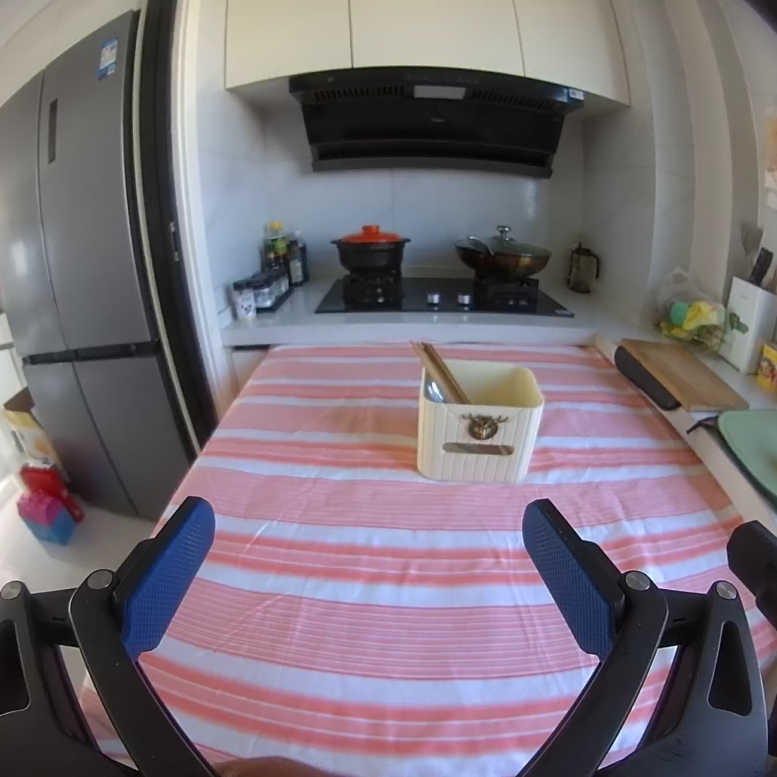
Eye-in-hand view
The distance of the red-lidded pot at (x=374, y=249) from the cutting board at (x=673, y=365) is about 34.2 inches.
